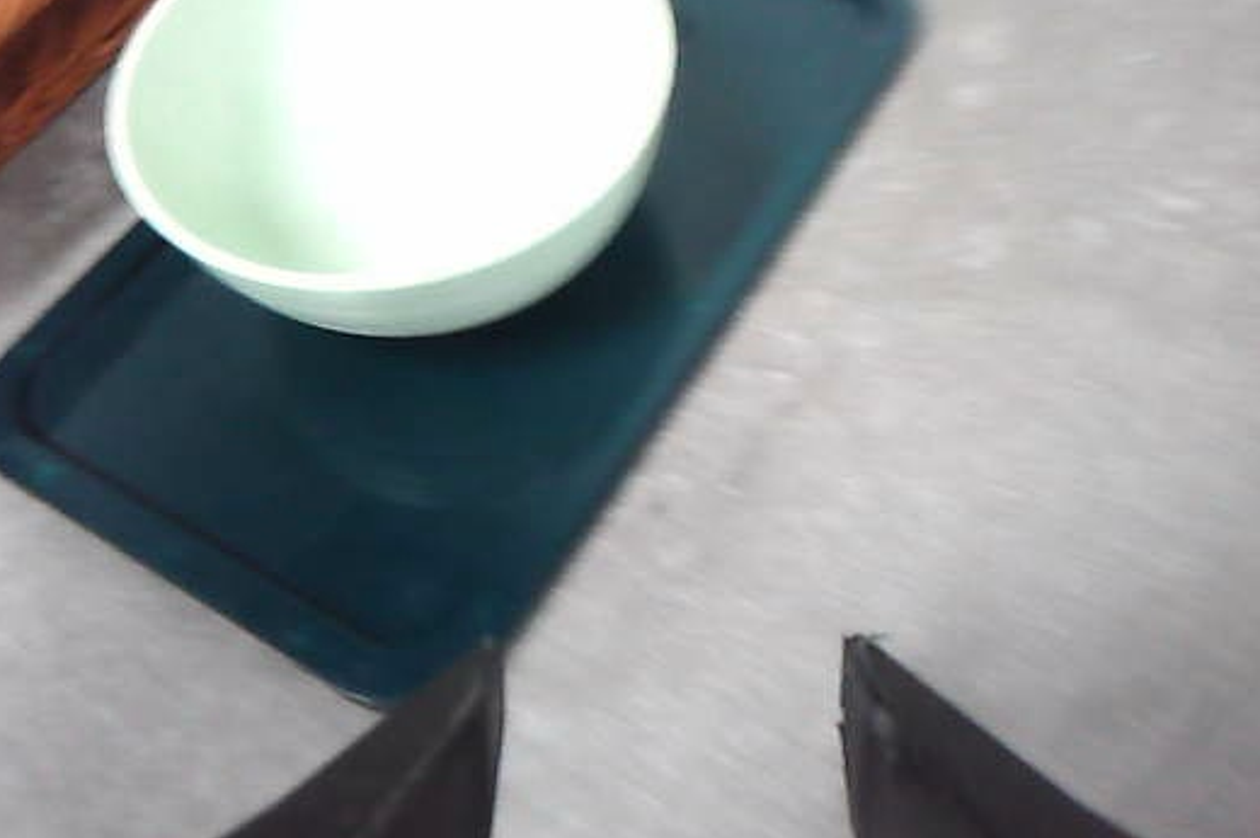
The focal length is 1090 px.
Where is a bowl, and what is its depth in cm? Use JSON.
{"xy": [386, 112], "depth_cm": 31.0}
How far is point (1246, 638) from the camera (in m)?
0.252
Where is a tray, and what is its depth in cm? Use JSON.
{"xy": [374, 502], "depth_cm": 27.4}
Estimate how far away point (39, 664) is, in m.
0.261
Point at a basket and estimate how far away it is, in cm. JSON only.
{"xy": [35, 18], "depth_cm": 31.5}
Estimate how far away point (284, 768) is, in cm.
24.7
